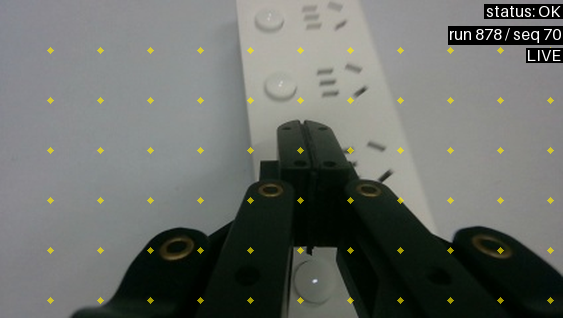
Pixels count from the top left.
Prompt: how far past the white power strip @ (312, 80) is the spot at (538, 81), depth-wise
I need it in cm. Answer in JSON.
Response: {"answer_cm": 4.1}

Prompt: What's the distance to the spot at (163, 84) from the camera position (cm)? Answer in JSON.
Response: {"answer_cm": 17.2}

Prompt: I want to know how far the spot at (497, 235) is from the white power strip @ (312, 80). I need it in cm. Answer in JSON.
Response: {"answer_cm": 9.9}

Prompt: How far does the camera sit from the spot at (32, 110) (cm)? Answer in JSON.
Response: {"answer_cm": 16.3}

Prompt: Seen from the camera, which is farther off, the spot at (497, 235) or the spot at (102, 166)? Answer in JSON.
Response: {"answer": "spot at (102, 166)"}

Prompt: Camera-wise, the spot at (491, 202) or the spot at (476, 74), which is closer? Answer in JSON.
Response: {"answer": "spot at (491, 202)"}

